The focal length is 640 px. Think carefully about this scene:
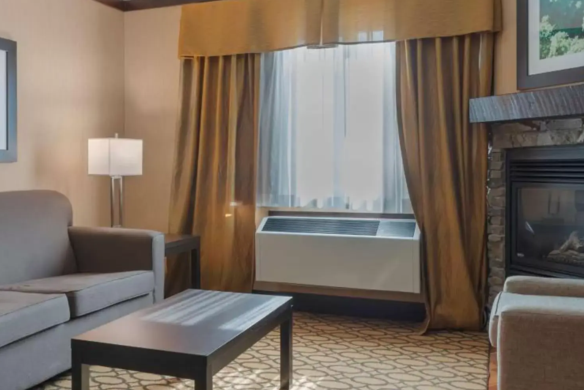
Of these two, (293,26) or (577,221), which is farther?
(293,26)

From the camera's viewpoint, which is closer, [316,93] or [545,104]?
[545,104]

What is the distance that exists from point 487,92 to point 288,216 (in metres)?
1.63

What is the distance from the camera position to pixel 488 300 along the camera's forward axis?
13.8ft

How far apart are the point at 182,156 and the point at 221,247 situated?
0.76m

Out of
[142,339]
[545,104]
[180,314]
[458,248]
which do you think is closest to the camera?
[142,339]

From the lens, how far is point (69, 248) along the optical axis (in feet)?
13.0

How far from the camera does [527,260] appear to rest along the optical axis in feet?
13.2

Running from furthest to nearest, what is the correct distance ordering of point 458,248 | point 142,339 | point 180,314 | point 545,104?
point 458,248, point 545,104, point 180,314, point 142,339

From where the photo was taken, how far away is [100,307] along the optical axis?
3.29 metres

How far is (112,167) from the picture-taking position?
14.2 ft

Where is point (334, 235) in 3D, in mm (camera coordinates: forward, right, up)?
(4401, 282, -271)

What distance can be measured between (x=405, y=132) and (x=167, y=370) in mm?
2589

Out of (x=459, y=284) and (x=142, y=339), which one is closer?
(x=142, y=339)

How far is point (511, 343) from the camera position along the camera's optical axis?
94.2 inches

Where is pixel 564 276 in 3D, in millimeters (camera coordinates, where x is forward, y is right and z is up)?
(3758, 1534, -456)

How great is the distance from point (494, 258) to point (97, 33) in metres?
3.30

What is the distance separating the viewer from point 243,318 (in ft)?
8.98

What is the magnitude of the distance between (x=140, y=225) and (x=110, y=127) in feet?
2.72

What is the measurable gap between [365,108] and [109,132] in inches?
79.5

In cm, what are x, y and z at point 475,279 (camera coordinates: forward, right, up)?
(422, 117, -54)

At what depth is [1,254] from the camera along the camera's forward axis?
3.46 m

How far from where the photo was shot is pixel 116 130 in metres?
5.04
